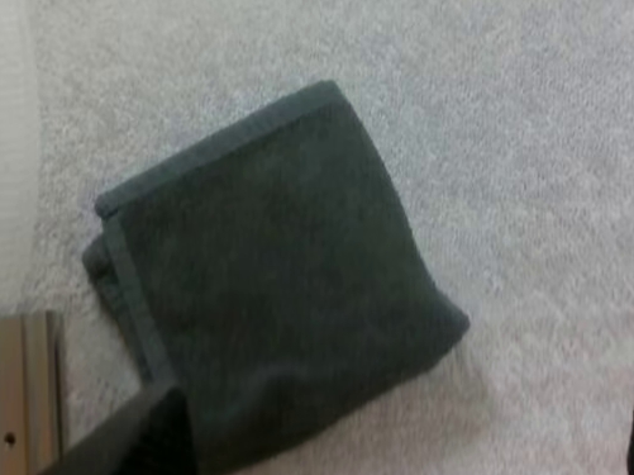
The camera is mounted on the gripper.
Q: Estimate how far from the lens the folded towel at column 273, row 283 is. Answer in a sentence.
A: From the lens, the folded towel at column 273, row 283 is about 35.8 cm away.
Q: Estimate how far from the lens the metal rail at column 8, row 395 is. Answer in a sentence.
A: From the lens, the metal rail at column 8, row 395 is about 36.6 cm away.
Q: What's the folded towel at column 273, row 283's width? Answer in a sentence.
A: Side to side, the width of the folded towel at column 273, row 283 is about 13.9 cm.
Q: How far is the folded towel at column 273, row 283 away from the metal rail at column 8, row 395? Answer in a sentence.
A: The distance from the folded towel at column 273, row 283 to the metal rail at column 8, row 395 is 13.7 cm.
